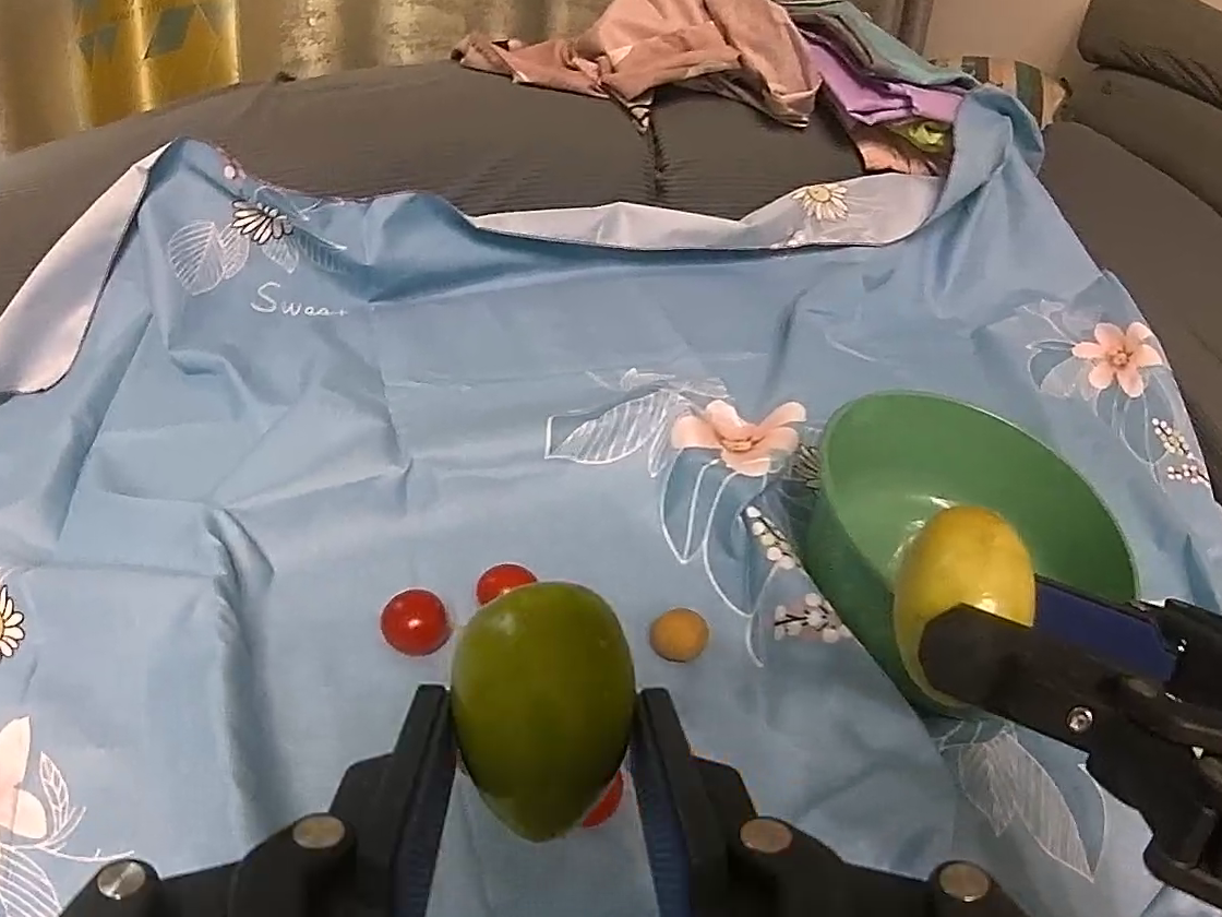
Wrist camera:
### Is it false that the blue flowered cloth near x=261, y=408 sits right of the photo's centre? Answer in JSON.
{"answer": "yes"}

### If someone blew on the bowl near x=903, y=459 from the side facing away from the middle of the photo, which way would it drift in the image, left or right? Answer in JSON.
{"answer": "left"}

